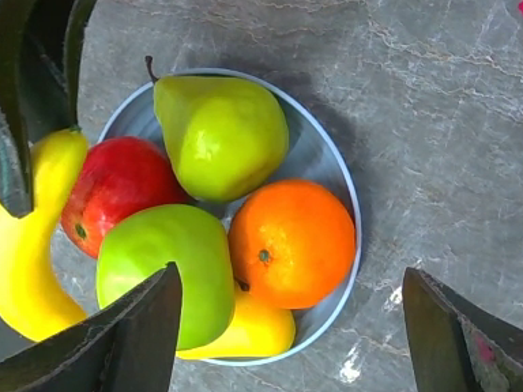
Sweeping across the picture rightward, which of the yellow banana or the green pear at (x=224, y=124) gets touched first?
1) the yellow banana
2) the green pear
1
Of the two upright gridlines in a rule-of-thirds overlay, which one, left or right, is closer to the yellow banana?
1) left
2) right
1
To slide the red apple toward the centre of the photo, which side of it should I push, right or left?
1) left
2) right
1
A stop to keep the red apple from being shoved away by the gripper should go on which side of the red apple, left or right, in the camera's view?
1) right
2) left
2
